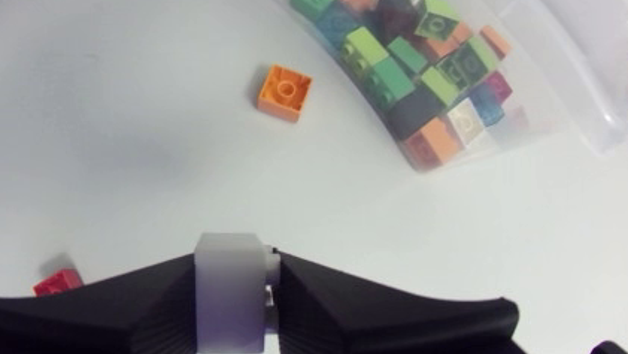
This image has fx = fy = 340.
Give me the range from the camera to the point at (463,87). That's 164 mm.
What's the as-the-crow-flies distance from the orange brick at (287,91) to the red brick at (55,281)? 219 mm
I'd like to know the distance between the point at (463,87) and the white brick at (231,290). Best guess: 149 mm.
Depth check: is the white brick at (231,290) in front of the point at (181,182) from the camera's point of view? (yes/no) Yes.
